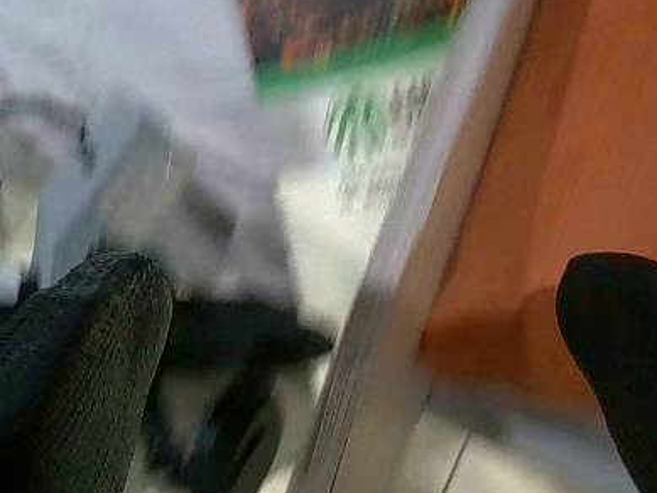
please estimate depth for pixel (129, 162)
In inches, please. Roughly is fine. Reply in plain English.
Pixel (129, 162) sits 7 in from the camera.
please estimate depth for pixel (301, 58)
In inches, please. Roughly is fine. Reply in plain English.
Pixel (301, 58) sits 9 in from the camera.
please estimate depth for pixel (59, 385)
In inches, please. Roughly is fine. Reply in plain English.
Pixel (59, 385) sits 3 in from the camera.
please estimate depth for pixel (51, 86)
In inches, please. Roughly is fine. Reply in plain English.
Pixel (51, 86) sits 12 in from the camera.
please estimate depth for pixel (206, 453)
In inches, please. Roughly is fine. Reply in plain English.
Pixel (206, 453) sits 9 in from the camera.
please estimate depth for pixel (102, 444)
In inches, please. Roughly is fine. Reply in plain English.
Pixel (102, 444) sits 3 in from the camera.
